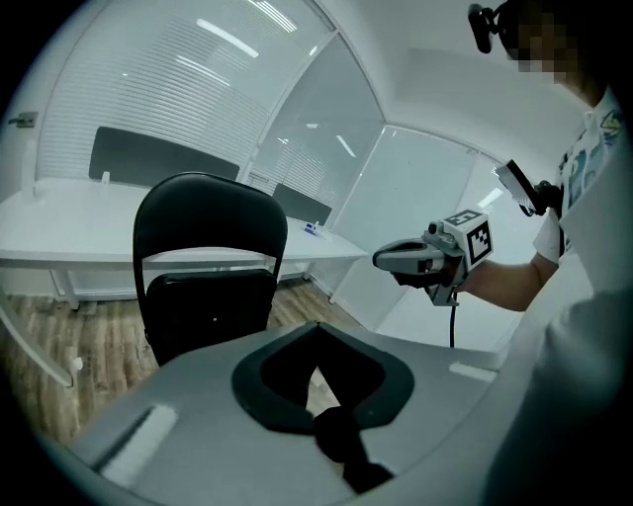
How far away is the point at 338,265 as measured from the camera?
1.78m

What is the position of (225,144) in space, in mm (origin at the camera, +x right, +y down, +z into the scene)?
(-488, -585, 646)

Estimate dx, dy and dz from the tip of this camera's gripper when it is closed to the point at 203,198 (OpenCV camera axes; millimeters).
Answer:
(-256, -172, 170)

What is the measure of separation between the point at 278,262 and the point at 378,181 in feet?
5.12

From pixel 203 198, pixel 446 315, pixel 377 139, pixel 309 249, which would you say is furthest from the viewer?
pixel 377 139

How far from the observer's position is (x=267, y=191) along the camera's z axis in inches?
39.44

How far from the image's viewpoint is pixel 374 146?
1534mm

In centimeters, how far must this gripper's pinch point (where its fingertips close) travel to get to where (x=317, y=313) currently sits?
149.6

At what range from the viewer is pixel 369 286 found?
5.165 feet

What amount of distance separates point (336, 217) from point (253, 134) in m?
1.31

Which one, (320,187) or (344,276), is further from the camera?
(344,276)

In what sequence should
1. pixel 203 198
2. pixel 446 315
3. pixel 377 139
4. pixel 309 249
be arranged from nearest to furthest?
pixel 203 198 → pixel 309 249 → pixel 446 315 → pixel 377 139

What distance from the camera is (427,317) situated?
1210mm

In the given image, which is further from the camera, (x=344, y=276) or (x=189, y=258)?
(x=344, y=276)

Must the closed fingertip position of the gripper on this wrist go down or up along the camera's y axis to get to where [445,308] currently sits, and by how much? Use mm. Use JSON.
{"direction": "down", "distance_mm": 516}

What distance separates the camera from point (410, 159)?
51.44 inches

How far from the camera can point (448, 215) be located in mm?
1123

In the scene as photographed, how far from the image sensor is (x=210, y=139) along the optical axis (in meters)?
0.58

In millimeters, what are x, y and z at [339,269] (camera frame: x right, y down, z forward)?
(317, 227, 1780)

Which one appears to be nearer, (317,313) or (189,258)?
(189,258)

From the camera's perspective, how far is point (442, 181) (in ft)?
3.73

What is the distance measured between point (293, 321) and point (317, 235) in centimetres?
77.9

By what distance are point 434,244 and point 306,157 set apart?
1.16m

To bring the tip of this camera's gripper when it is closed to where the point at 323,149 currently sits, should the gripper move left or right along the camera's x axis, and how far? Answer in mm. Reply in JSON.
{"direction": "right", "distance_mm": 81}

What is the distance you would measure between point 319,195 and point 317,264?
924 mm

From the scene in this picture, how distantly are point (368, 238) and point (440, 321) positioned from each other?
116.4cm

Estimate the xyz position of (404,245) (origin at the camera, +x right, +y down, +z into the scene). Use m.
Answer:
(0.158, -0.009, 0.236)
